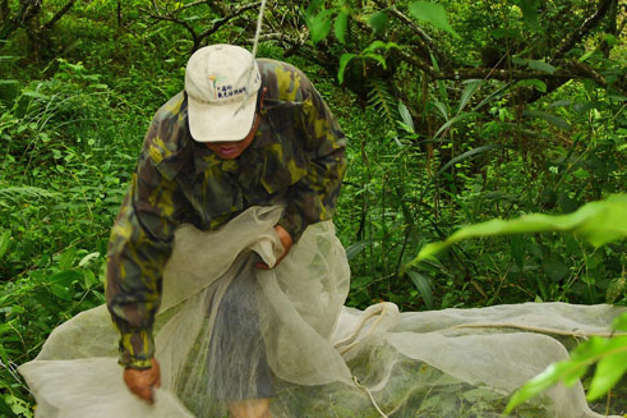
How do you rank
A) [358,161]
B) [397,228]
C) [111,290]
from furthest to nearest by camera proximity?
[358,161], [397,228], [111,290]

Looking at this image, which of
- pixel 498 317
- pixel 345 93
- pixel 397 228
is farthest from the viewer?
pixel 345 93

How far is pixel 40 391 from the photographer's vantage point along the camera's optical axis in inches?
95.3

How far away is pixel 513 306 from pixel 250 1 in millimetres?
2400

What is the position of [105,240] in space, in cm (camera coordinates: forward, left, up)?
(319, 74, -11)

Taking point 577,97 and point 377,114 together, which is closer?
point 577,97

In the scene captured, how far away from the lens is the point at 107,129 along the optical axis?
4498 mm

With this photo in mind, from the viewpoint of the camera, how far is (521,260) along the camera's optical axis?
314 cm

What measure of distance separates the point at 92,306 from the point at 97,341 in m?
0.32

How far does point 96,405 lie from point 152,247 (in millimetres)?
464

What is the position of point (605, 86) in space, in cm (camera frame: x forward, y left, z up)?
(342, -107, 45)

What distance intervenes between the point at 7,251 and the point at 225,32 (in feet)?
7.20

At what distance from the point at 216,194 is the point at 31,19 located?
3314 millimetres

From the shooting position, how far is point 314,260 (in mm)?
2692

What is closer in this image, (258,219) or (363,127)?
(258,219)

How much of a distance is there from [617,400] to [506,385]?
379 mm

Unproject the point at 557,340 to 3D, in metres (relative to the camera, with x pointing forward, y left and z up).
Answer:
(2.63, -0.70, -0.38)

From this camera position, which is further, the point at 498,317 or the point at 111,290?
the point at 498,317

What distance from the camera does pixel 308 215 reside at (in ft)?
8.41

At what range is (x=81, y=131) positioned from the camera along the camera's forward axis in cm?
444

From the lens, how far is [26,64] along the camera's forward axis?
5318mm

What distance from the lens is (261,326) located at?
2529mm

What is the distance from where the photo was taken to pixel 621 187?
10.8ft
